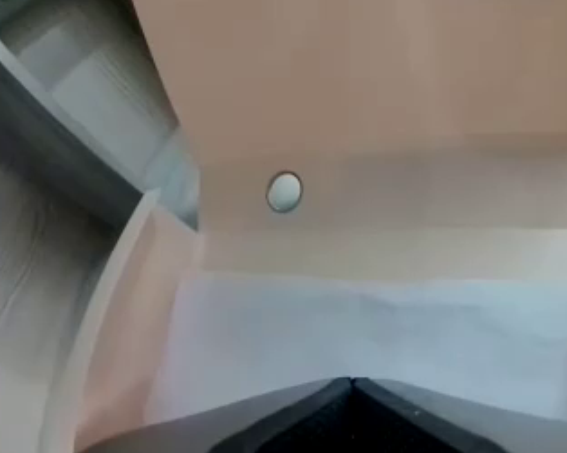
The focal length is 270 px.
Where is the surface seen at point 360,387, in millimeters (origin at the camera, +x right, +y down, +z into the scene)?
(26, 59, 86)

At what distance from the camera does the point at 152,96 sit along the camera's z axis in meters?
0.394

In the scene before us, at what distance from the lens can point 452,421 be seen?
0.183 feet

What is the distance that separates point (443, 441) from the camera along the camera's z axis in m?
0.049

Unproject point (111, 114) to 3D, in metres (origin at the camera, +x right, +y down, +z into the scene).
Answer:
(-0.235, -0.150, 0.344)

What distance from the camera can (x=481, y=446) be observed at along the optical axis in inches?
1.67

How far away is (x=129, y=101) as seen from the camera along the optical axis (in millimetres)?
365

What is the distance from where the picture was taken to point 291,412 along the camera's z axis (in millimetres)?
74

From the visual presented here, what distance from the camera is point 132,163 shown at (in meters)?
0.352

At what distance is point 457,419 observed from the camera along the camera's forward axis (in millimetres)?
56

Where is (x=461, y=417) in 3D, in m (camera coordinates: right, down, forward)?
(0.049, 0.056, 0.056)

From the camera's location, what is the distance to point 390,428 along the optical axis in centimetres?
6.8
